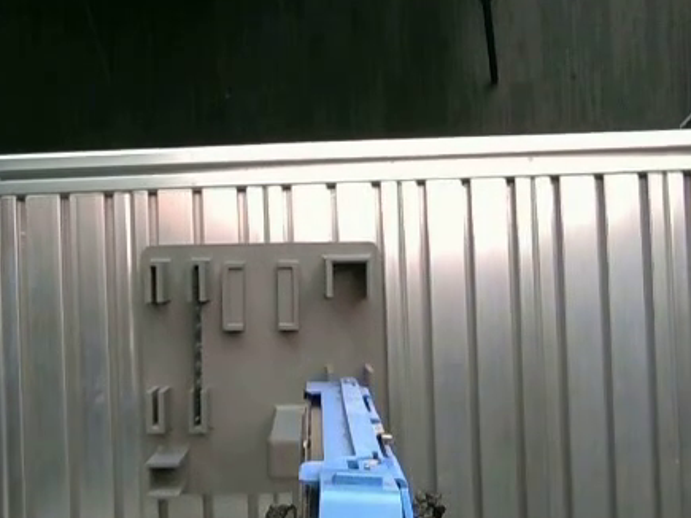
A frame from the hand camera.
Of pixel [193, 29] and the grey fixture plate located at [256, 342], which sits deeper in the scene?
A. pixel [193, 29] B. the grey fixture plate located at [256, 342]
-> A
Distance of pixel [312, 61] from the lens?
A. 138.1 cm B. 92.8 cm
-> A
how far away is the grey fixture plate located at [256, 342] from pixel [458, 328]
A. 182.2 cm B. 83.9 cm C. 38.6 cm D. 17.8 cm
-> D
Determine whether pixel [328, 207] is located at a distance greater than 37 cm from the camera.
A. No B. Yes
-> B
